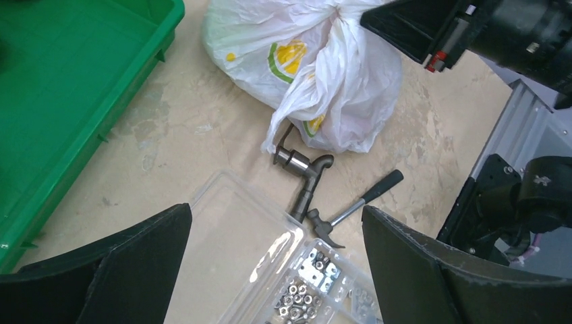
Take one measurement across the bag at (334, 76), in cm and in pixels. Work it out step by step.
True size: about 20.9 cm
Opposite edges: (229, 76), (401, 76)
Size in the image = 401 - 229 = 172 px
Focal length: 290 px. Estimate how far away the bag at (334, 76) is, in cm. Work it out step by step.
Depth = focal length * true size / size in the image = 290 * 20.9 / 172 = 35.2 cm
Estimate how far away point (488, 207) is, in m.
0.435
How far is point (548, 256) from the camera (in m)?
0.488
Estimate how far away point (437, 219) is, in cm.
44.6
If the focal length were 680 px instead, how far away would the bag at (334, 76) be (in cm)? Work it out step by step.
Depth = focal length * true size / size in the image = 680 * 20.9 / 172 = 82.6 cm
